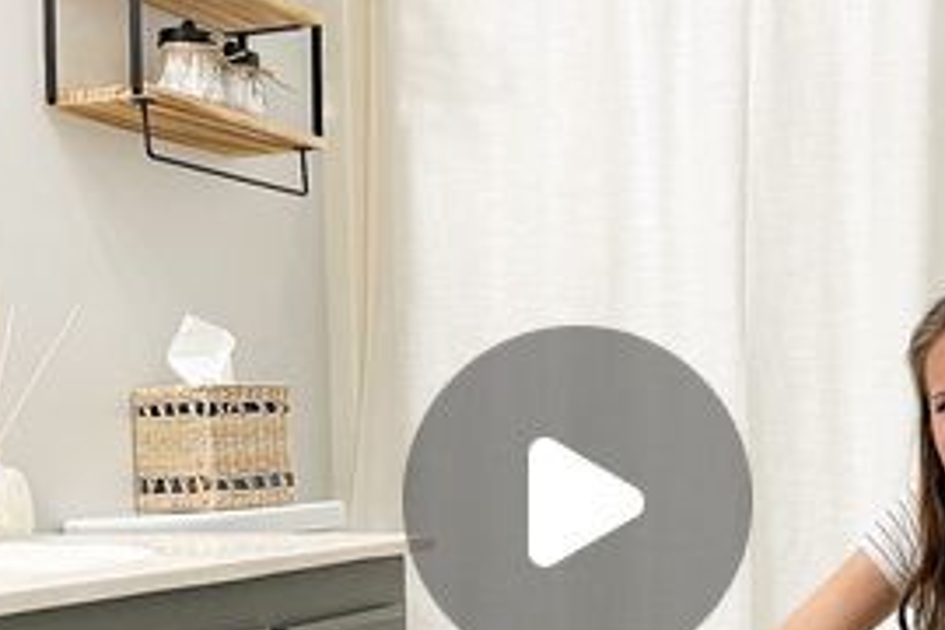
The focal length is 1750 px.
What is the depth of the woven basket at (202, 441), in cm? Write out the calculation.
Edge pixels: (131, 450), (293, 450)
Physical span: about 18.9 cm
Span in pixels = 293 - 131 = 162 px
Distance = focal length * physical span / span in pixels = 1750 * 18.9 / 162 = 204.2 cm
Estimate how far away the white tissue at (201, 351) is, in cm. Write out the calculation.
Edge pixels: (197, 316), (197, 388)
Physical span: about 8.7 cm
Span in pixels = 388 - 316 = 72 px
Distance = focal length * physical span / span in pixels = 1750 * 8.7 / 72 = 211.5 cm
